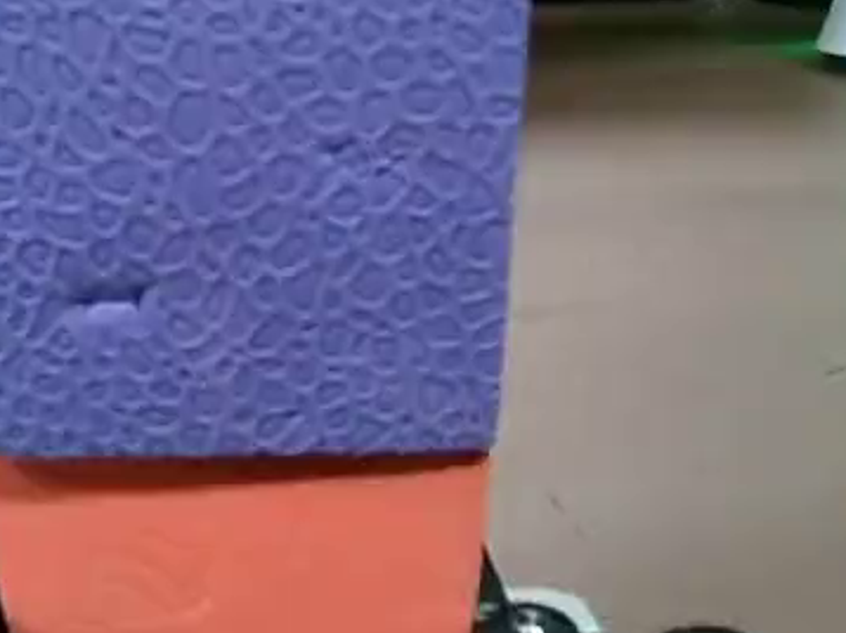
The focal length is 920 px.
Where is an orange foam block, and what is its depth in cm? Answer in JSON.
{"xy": [228, 622], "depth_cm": 10.3}
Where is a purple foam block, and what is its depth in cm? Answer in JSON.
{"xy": [223, 102], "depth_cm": 8.5}
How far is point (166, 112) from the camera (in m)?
0.084
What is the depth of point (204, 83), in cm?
8.4
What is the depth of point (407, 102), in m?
0.086
